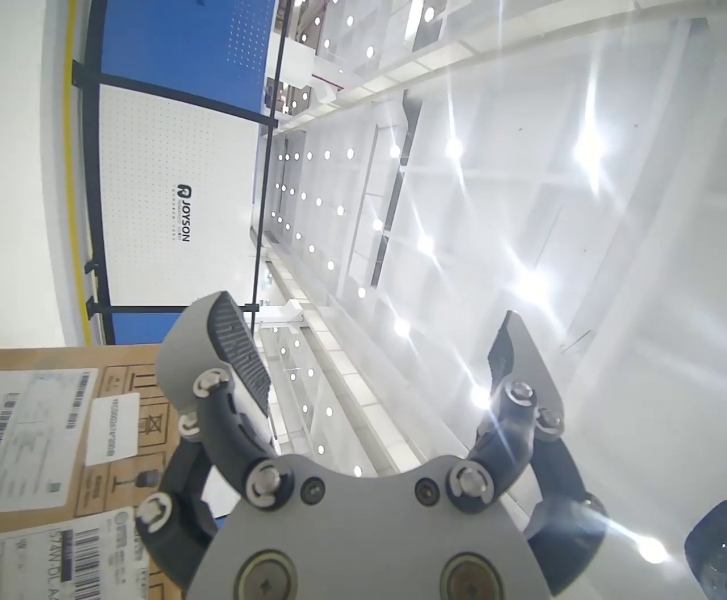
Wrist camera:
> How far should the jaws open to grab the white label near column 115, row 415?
1.3 in.
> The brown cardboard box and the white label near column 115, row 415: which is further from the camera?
The white label.
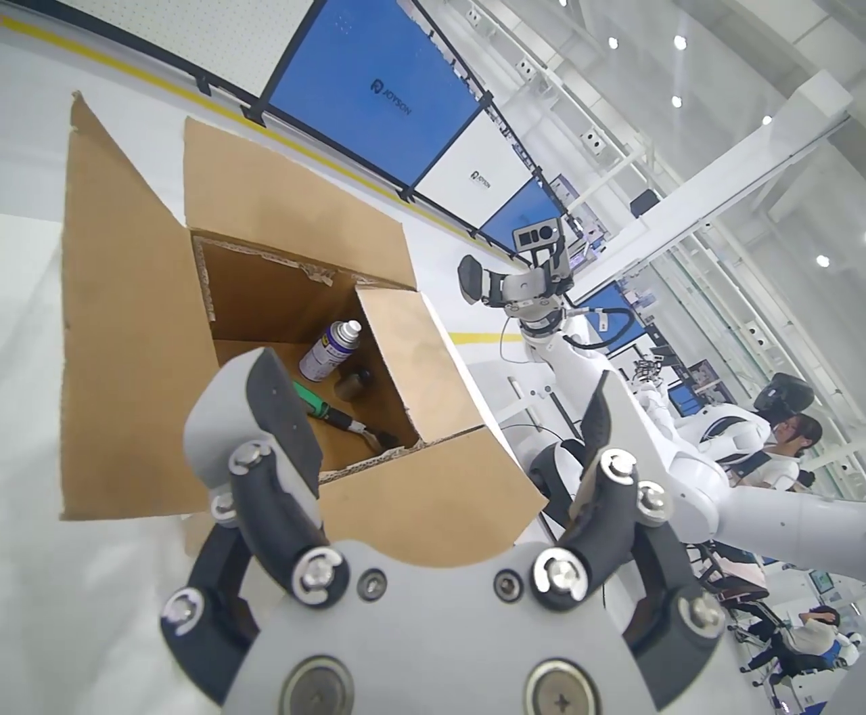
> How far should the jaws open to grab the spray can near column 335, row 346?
1.7 in.
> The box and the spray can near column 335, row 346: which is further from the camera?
The spray can.
